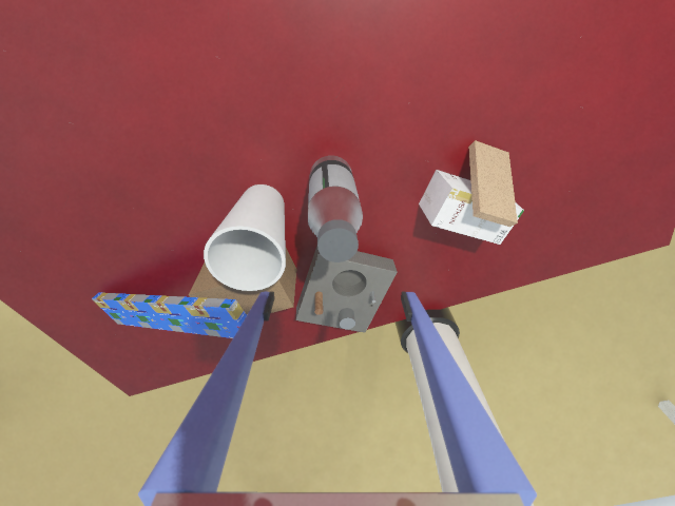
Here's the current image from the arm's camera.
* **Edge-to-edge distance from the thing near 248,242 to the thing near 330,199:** 2.8 centimetres
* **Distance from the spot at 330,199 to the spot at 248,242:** 12.6 centimetres
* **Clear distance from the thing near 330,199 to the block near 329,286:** 6.2 centimetres
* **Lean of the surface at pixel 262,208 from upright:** 5 degrees
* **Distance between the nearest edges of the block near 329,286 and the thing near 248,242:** 5.4 centimetres
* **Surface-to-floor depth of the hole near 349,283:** 2.0 centimetres
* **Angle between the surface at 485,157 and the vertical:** 33 degrees
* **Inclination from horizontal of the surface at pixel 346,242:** 0 degrees
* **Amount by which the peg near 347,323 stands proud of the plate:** 1.8 centimetres
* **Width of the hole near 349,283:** 4.3 centimetres
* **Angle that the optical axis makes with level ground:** 55 degrees
